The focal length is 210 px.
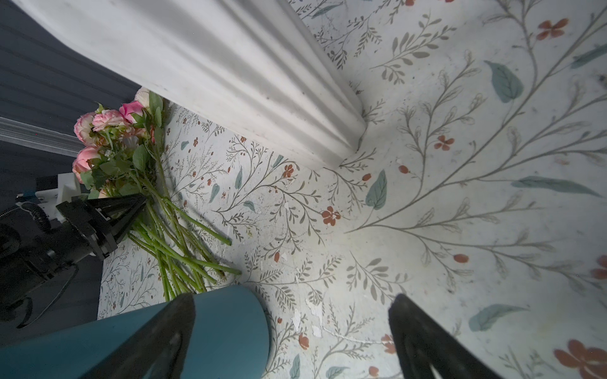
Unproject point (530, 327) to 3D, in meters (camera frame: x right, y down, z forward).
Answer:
(0.138, 0.077, 0.123)

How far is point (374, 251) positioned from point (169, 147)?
473 millimetres

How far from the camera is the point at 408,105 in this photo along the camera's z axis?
7.28 inches

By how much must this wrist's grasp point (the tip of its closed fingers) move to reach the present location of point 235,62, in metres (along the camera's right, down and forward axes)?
(-0.025, -0.103, 0.004)

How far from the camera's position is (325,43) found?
254 millimetres

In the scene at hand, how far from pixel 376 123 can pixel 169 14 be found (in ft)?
0.571

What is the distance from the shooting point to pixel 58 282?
0.581m

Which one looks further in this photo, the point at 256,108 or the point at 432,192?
the point at 432,192

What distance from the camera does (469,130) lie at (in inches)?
6.13

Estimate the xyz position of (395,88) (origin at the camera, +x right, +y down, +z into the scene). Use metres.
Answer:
(0.094, -0.083, 0.195)

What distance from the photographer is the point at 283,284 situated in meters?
0.232

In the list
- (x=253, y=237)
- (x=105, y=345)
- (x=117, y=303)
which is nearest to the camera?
(x=105, y=345)

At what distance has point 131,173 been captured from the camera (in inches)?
17.63

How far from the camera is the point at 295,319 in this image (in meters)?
0.216

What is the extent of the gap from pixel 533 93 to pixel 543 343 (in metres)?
0.141

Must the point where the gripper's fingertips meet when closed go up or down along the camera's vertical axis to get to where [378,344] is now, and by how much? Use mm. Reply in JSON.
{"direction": "down", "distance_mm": 68}

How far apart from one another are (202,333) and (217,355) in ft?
0.071

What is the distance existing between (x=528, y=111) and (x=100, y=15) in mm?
228

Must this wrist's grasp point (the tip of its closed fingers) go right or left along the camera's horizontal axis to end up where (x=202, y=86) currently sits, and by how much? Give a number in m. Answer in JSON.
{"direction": "left", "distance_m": 0.041}

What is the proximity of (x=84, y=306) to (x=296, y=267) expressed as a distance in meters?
0.747

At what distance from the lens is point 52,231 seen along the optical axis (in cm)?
30.5

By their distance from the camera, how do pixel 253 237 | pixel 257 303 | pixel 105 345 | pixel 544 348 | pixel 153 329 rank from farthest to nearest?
pixel 253 237 > pixel 257 303 > pixel 105 345 > pixel 544 348 > pixel 153 329

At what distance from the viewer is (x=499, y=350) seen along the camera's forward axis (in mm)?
129

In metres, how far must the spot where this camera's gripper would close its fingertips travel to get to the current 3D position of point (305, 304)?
0.133

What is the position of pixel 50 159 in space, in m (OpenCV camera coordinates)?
(-0.759, -0.072, 0.665)

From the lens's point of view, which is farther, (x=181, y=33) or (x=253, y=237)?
(x=253, y=237)
